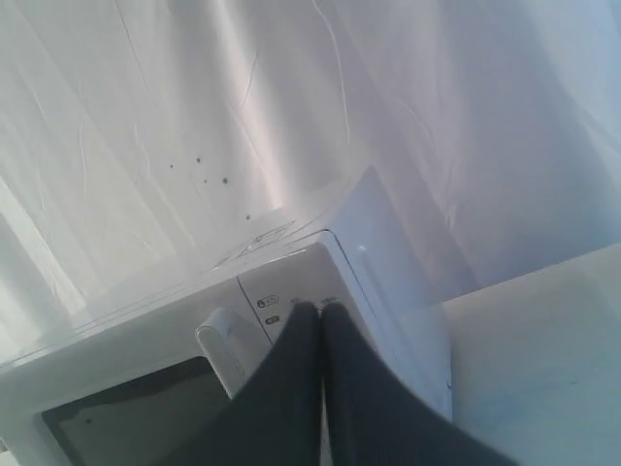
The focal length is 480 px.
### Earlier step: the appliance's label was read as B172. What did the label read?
B172

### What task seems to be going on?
The gripper seems to be approaching a white microwave-like appliance, perhaps to open its door.

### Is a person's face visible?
No, no face is visible.

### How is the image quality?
The image is bright but hazy and slightly soft.

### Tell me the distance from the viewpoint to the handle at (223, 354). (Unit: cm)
38.1

